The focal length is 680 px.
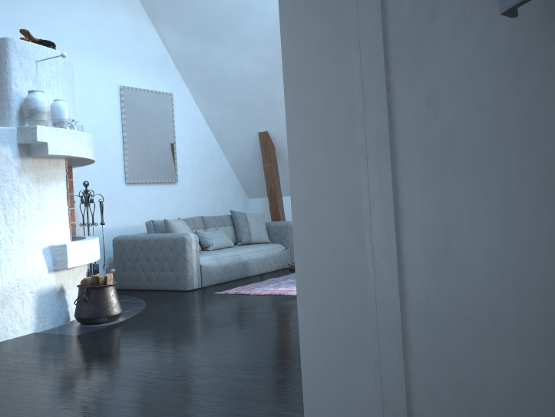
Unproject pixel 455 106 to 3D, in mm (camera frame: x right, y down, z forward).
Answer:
(289, -166, 1104)

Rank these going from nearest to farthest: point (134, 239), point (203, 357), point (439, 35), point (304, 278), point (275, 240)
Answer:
point (439, 35), point (304, 278), point (203, 357), point (134, 239), point (275, 240)

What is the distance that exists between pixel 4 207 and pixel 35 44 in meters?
1.39

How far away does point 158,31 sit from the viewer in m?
8.87

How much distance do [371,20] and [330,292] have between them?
76cm

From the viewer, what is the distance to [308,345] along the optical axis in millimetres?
2110

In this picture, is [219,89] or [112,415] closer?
[112,415]

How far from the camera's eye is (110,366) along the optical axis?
3.94 m

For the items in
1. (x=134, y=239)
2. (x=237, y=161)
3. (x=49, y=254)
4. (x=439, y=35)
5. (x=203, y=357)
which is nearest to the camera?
(x=439, y=35)

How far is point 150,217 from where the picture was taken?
8.62m

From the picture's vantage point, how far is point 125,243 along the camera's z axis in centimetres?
760

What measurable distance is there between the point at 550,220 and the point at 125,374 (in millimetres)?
3218

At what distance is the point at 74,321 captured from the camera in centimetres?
569

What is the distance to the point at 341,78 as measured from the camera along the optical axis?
1659 millimetres

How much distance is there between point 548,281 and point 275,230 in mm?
8246

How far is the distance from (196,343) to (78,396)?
1192mm

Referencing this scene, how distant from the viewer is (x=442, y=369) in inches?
47.9

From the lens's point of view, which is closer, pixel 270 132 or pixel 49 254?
pixel 49 254

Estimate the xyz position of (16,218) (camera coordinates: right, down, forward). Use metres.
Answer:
(-2.01, 0.08, 5.22)

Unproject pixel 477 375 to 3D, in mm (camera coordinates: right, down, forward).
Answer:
(319, 265, 1094)

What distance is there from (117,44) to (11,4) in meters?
1.53

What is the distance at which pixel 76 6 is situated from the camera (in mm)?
7706

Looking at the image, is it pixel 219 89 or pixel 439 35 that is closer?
pixel 439 35
